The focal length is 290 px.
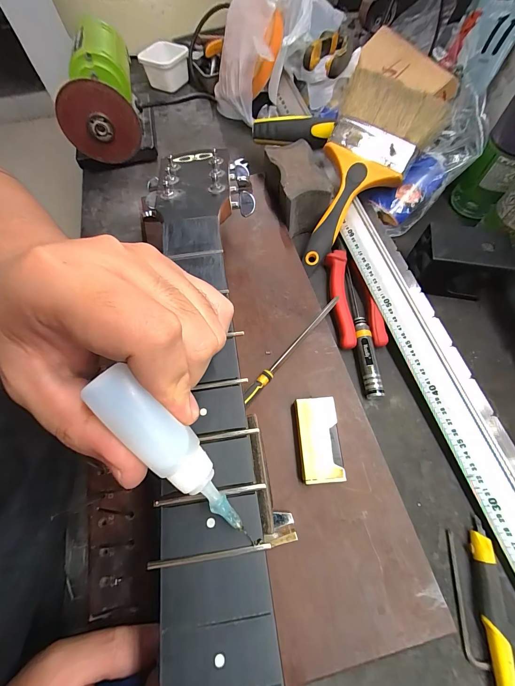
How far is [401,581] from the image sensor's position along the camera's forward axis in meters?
0.210

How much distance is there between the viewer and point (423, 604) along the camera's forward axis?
8.04 inches

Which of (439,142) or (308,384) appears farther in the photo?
(439,142)

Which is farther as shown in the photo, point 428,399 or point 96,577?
point 428,399

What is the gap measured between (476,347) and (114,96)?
19.47 inches

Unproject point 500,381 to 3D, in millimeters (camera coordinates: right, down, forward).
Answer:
(251, 40, 295)

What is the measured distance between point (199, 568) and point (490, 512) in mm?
248

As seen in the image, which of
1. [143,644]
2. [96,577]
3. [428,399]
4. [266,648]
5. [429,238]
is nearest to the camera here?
[266,648]

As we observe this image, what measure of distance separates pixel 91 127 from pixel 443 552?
57.4 cm

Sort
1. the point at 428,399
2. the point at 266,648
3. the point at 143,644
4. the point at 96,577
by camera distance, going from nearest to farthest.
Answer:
1. the point at 266,648
2. the point at 143,644
3. the point at 96,577
4. the point at 428,399

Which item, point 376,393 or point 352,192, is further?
point 352,192

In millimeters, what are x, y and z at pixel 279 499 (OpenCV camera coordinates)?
(18, 130, 235)

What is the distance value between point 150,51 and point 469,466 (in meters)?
0.798

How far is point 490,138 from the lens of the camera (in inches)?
12.61

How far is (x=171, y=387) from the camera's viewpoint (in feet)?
0.371

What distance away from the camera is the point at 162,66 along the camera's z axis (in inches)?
19.75

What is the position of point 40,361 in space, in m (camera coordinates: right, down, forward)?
(-0.090, 0.008, 0.119)

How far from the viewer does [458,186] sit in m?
0.397

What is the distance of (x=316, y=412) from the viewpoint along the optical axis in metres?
0.249

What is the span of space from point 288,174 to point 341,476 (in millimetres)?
331

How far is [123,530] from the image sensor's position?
0.765 ft

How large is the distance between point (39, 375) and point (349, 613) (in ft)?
0.834

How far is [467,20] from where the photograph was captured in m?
0.364
